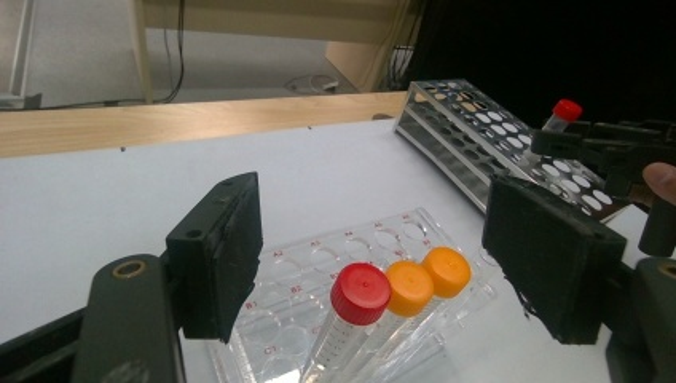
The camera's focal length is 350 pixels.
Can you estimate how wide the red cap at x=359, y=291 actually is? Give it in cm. 2.0 centimetres.
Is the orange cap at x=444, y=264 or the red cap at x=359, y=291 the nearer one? The red cap.
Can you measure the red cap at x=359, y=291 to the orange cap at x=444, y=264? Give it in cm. 4.8 centimetres.
